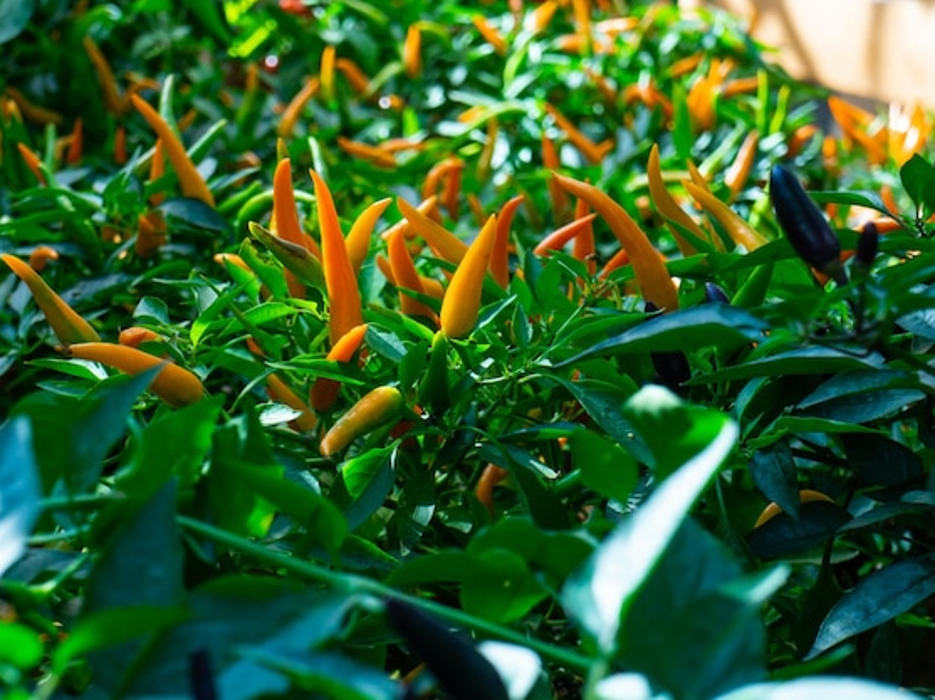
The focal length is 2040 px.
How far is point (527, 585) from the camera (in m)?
0.559
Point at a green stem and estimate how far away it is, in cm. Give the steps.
Position in the image: (383, 591)
Edges: (178, 521), (591, 665)
Span in pixels = √((591 - 178)² + (665 - 521)²) = 437 px
True span ≈ 11.4 cm
Distance from the camera = focal length · true span / span in pixels = 2040 · 11.4 / 437 = 53.2 cm
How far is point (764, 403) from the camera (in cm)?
72.3
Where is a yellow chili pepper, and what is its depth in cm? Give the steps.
Position in the image: (336, 266)
Edges: (313, 170), (346, 333)
Span in pixels = √((346 - 313)² + (333 - 170)²) = 166 px
True span ≈ 5.9 cm
Distance from the camera = focal length · true span / span in pixels = 2040 · 5.9 / 166 = 72.5 cm
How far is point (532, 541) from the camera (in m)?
0.559
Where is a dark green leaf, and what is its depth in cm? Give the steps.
Position in the image: (684, 333)
Edges: (556, 365), (766, 323)
Span in pixels = √((766 - 556)² + (365 - 323)²) = 214 px
True span ≈ 6.7 cm
Distance from the camera = focal length · true span / span in pixels = 2040 · 6.7 / 214 = 63.9 cm
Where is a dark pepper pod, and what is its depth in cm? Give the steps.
Position in the image: (804, 224)
Edges: (773, 168), (840, 282)
Span in pixels = √((840 - 773)² + (282 - 168)²) = 132 px
True span ≈ 4.1 cm
Distance from the camera = focal length · true span / span in pixels = 2040 · 4.1 / 132 = 63.4 cm
